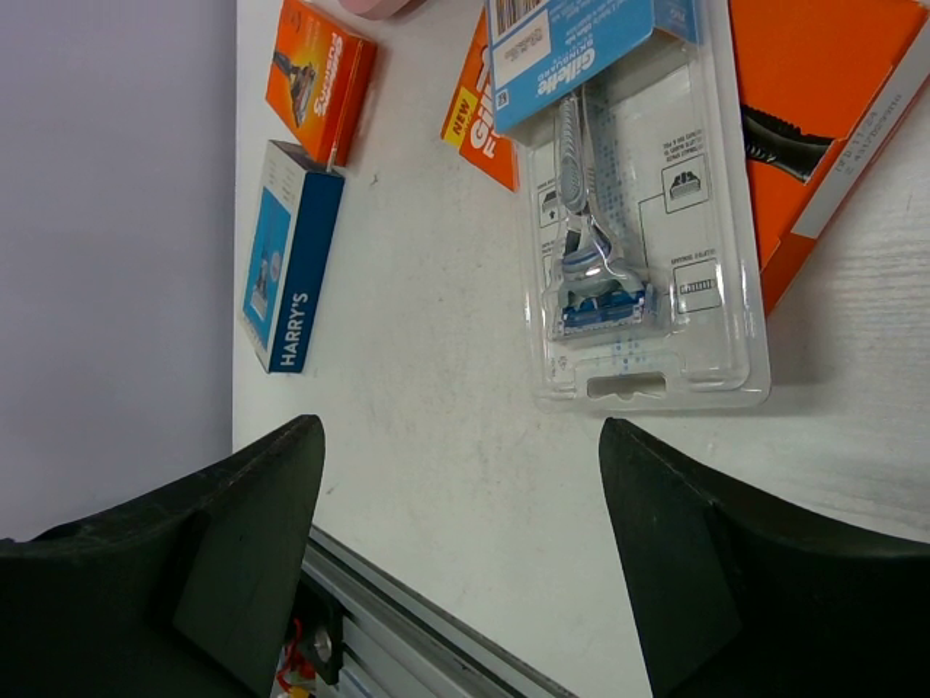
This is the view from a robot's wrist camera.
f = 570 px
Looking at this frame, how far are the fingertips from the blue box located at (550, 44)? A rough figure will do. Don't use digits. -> Six inches.
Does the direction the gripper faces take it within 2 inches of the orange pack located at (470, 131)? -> Yes.
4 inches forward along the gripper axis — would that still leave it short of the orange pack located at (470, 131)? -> Yes.
